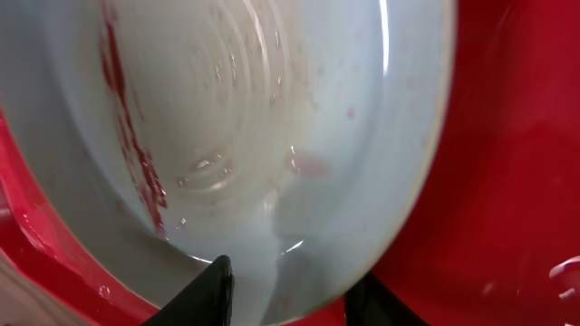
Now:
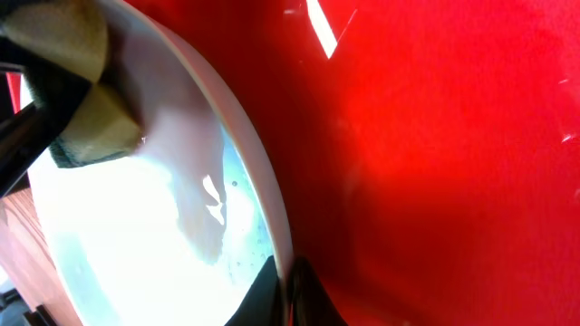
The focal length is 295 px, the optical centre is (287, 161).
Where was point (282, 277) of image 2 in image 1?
on the gripper
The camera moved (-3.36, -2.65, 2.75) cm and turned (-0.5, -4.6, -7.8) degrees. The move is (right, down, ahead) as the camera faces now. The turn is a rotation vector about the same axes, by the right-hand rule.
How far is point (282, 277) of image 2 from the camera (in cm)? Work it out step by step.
In image 1: it moves with the camera, so can't triangulate
Depth by eye ~ 7.9 cm
